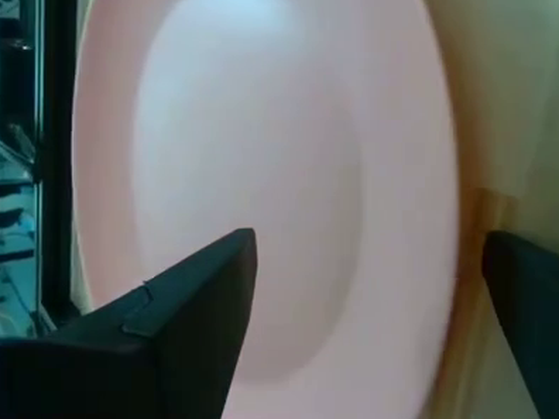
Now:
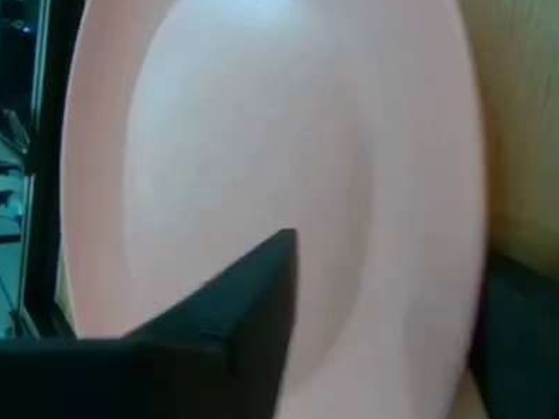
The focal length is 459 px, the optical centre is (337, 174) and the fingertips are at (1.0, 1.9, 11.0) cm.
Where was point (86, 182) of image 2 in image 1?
[95, 185]
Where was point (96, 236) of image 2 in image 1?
[110, 233]
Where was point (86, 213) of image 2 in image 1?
[99, 213]
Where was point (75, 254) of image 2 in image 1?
[95, 251]
